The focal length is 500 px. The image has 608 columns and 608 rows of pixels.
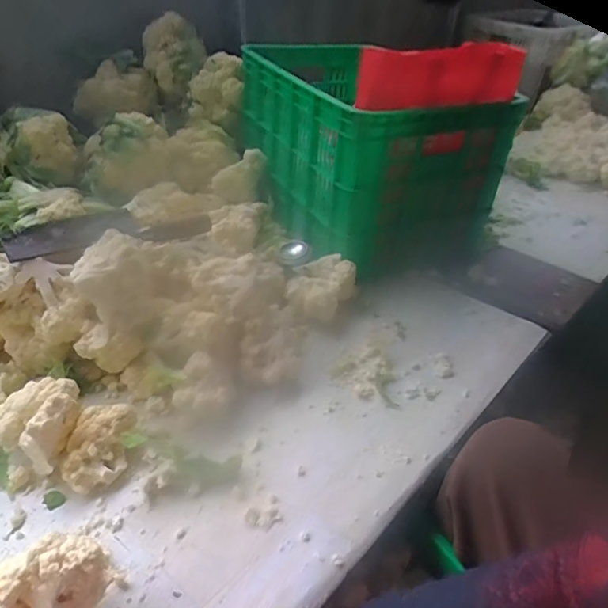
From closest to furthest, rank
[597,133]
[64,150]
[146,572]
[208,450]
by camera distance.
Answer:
[146,572]
[208,450]
[64,150]
[597,133]

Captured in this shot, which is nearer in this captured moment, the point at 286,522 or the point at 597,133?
the point at 286,522

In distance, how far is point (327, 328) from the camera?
77.5 cm

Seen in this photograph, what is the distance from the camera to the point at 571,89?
1.520 metres

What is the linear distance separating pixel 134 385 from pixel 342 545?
0.329m

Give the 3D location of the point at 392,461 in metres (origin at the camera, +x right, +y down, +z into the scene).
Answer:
(0.105, 0.188, 0.598)

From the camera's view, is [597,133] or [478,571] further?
[597,133]

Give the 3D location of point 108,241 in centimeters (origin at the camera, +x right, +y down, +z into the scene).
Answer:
(-24.0, -7.6, 61.8)

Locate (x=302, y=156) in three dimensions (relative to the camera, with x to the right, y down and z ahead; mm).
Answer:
(-2, -260, 885)

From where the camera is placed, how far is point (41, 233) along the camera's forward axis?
66.8 cm

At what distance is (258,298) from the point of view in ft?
2.220

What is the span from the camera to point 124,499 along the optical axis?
1.750 feet

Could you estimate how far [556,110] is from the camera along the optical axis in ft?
5.227

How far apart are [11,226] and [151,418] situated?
1.306 feet

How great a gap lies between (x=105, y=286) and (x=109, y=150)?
16.67 inches

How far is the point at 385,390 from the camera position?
68.6 cm

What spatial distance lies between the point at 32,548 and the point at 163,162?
78.5 centimetres

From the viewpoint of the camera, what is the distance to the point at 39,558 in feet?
1.308

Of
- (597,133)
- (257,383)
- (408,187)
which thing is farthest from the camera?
(597,133)

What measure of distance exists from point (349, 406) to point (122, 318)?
31.5 centimetres

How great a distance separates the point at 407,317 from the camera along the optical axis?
815 millimetres

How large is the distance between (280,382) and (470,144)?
1.580ft

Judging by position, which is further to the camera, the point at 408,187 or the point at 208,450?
the point at 408,187
